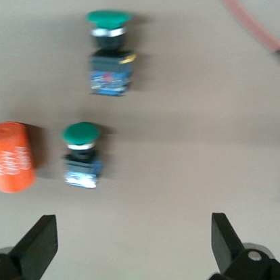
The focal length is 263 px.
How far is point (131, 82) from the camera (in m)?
0.284
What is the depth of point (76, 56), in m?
0.280
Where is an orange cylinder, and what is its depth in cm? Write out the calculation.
Position in the image: (8, 157)
Edge pixels: (0, 123), (19, 191)
Size in the image = sqrt((19 - 0)**2 + (191 - 123)**2) = 71 px
Actual size ~ 9.1 cm
Depth = focal length * actual size / size in the image = 263 * 9.1 / 71 = 33.7 cm
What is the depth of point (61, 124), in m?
0.324
